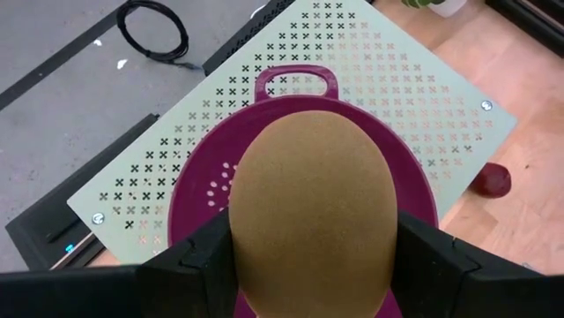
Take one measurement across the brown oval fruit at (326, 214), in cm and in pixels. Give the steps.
Actual size ≈ 4.7 cm
Edges: (230, 214), (396, 214)
Apparent size = 396 - 230 = 166 px
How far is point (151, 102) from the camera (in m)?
1.28
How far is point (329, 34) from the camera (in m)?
0.27
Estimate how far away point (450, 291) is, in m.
0.06
